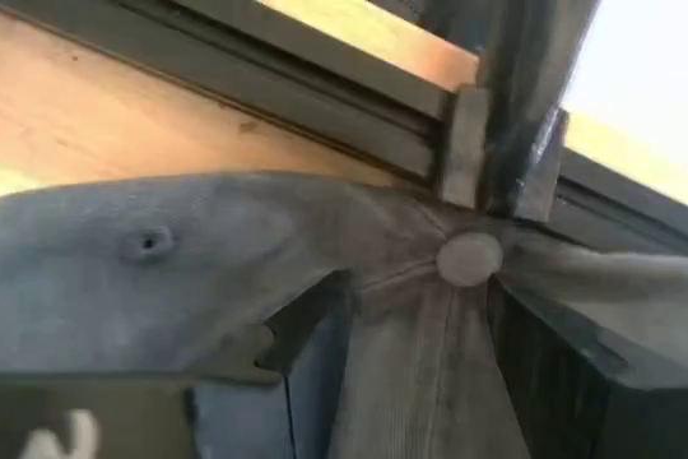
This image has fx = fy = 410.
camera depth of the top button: 0.116 metres
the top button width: 0.019 metres
